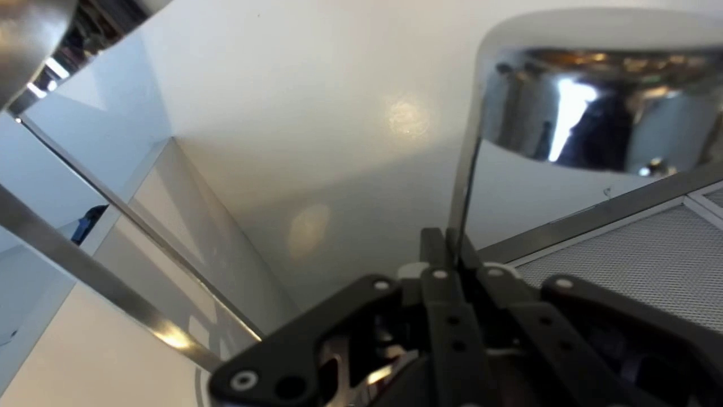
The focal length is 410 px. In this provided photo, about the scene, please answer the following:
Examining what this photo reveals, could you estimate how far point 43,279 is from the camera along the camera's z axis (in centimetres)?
30.7

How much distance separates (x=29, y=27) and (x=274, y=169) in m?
0.280

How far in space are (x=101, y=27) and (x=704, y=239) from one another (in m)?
0.477

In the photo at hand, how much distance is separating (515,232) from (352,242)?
181 millimetres

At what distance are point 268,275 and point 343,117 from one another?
185mm

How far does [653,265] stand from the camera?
0.380 meters

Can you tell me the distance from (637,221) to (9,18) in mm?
490

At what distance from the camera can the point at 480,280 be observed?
123 mm

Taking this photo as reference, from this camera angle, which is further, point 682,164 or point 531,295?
point 531,295

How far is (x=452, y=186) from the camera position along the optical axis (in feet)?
1.364

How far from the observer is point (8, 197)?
0.122m

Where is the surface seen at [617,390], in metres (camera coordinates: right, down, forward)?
(0.044, 0.033, 0.073)

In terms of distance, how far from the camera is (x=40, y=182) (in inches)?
14.38

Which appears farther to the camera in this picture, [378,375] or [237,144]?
[237,144]

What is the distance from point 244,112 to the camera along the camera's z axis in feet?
1.159

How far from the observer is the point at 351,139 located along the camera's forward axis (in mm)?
377

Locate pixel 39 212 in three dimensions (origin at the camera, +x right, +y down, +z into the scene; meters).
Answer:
(-0.297, 0.007, 0.378)

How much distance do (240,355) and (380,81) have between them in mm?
297

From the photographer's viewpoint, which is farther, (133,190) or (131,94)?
(131,94)

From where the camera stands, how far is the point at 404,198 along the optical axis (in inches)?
16.38

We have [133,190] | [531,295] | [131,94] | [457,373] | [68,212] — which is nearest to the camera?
[457,373]

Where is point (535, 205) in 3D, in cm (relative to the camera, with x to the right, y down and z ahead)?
(18.2, 0.1, 44.0)

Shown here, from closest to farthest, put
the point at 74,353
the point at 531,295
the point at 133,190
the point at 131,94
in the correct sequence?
1. the point at 531,295
2. the point at 74,353
3. the point at 133,190
4. the point at 131,94
